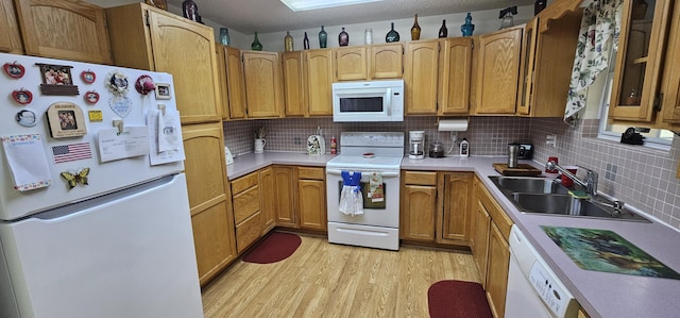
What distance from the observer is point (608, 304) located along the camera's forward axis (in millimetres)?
771

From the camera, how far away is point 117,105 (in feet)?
4.08

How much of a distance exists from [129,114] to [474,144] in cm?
294

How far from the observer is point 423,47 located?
2631 millimetres

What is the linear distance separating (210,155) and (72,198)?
3.39 feet

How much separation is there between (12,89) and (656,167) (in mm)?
2592

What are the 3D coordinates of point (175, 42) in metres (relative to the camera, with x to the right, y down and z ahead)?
(-1.06, -0.75, 1.80)

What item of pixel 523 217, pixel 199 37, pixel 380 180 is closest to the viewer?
pixel 523 217

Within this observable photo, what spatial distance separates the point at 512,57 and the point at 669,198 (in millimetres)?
1484

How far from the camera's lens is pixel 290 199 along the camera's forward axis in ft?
9.95

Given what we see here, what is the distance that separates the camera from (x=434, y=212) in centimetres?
265

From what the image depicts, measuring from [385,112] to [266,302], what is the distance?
75.8 inches

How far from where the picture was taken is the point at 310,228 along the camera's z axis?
303 cm

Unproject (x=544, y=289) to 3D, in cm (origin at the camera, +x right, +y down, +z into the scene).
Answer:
(72, 46, 99)

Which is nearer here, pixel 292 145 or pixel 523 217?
pixel 523 217

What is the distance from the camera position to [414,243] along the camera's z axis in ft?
9.27

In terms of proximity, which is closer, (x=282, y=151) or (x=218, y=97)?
(x=218, y=97)

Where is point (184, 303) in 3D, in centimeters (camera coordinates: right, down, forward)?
(-89, 83, 160)

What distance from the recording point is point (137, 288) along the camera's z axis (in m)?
1.31

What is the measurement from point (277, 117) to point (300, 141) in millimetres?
496

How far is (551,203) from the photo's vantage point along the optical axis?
1698mm

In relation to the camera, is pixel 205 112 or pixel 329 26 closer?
pixel 205 112

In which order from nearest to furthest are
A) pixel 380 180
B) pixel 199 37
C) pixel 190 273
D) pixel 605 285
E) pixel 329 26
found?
pixel 605 285 < pixel 190 273 < pixel 199 37 < pixel 380 180 < pixel 329 26
